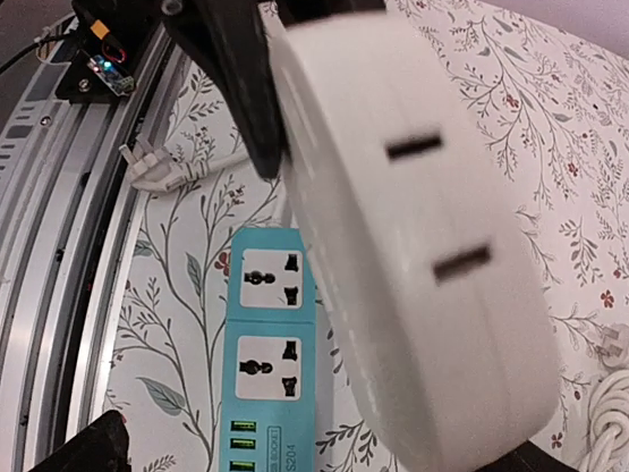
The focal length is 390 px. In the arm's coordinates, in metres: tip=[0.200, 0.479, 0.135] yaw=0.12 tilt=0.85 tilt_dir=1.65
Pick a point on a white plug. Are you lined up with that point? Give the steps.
White plug: at (419, 260)
Spot straight below the gripper: (282, 416)
Offset right in the picture: about 0.009 m
Offset up in the picture: about 0.022 m
Picture right, in the arm's axes = (cos(yaw), sin(yaw)) = (cos(0.12), sin(0.12)) = (0.993, 0.120)
Picture up, in the arm's axes = (-sin(yaw), cos(yaw)) = (-0.120, 0.993)
Move = offset right * picture right + offset up * picture up = 0.009 * (0.993, 0.120) + 0.022 * (-0.120, 0.993) = (0.006, 0.023) m
New position = tip + move = (0.200, 0.479) + (0.006, 0.023) = (0.206, 0.502) m
Distance to move = sqrt(0.006^2 + 0.023^2) = 0.024 m
Lined up (within 0.02 m)? 0.024 >= 0.02, so no
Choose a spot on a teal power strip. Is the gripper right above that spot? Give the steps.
Teal power strip: at (269, 359)
Spot straight below the gripper: (282, 416)
Offset right in the picture: about -0.006 m
Offset up in the picture: about 0.031 m
Picture right, in the arm's axes = (cos(yaw), sin(yaw)) = (cos(0.12), sin(0.12)) = (0.993, 0.120)
Picture up, in the arm's axes = (-sin(yaw), cos(yaw)) = (-0.120, 0.993)
Move = offset right * picture right + offset up * picture up = -0.006 * (0.993, 0.120) + 0.031 * (-0.120, 0.993) = (-0.010, 0.030) m
New position = tip + move = (0.200, 0.479) + (-0.010, 0.030) = (0.190, 0.509) m
Distance to move = sqrt((-0.010)^2 + 0.030^2) = 0.032 m
Lined up (within 0.02 m)? 0.032 >= 0.02, so no
